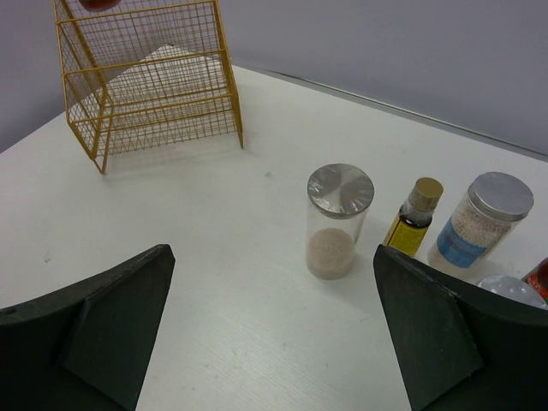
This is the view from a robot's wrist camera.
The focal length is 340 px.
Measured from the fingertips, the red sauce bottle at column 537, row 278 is 35cm away.
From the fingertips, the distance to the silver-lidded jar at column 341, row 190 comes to 21cm.
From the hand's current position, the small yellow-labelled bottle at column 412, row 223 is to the right.
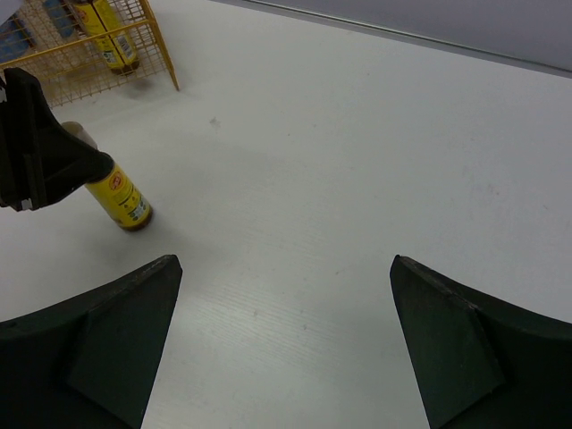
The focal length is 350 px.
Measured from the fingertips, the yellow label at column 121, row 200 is 28cm away.
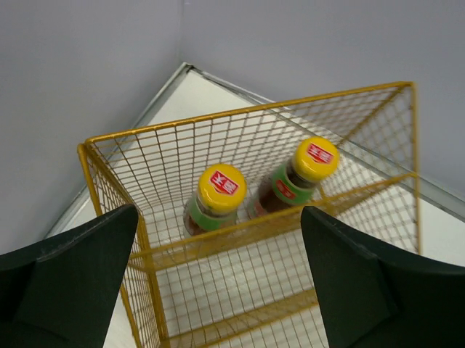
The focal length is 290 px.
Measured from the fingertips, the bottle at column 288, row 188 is 11cm away.
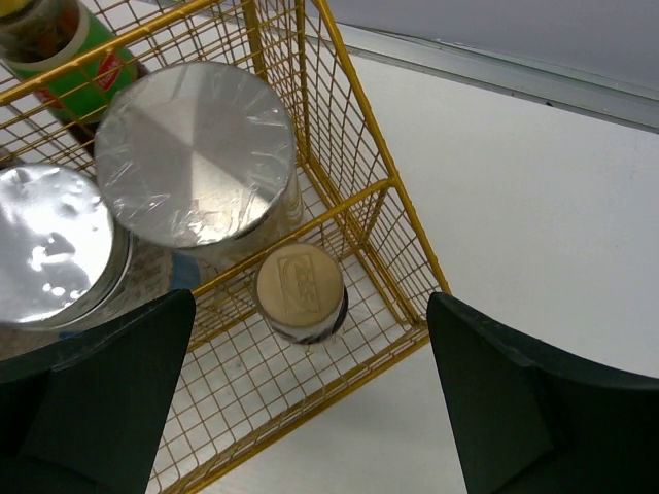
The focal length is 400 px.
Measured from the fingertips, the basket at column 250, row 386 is 18cm away.
